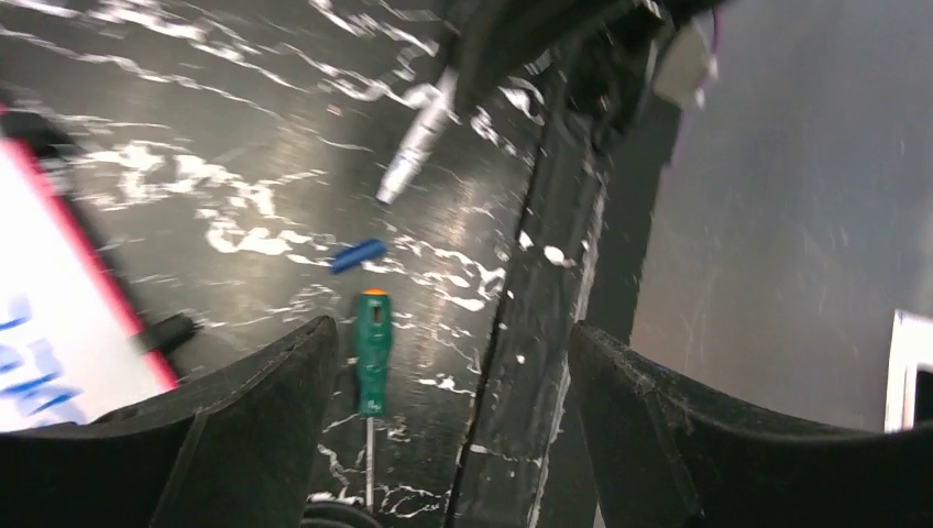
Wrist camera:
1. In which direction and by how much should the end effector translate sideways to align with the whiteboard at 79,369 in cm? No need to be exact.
20 left
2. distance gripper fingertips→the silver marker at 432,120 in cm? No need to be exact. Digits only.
10
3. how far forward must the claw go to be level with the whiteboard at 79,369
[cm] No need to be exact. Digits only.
4
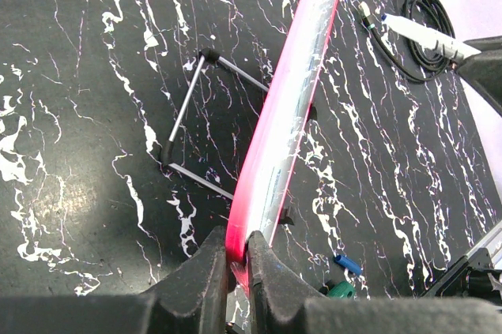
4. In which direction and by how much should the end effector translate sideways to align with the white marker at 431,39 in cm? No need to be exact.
12 right
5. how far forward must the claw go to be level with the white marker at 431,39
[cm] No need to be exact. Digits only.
12
